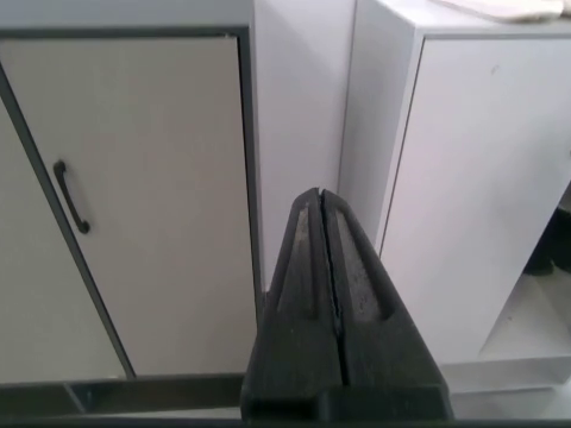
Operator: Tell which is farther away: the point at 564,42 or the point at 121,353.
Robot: the point at 121,353
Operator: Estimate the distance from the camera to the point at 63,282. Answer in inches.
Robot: 23 in
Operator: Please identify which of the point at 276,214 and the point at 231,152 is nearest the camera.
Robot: the point at 231,152
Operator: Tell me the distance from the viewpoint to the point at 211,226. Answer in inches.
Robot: 21 in
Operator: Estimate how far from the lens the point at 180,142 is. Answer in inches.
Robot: 18 in
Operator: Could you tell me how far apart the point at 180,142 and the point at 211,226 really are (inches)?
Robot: 5 in
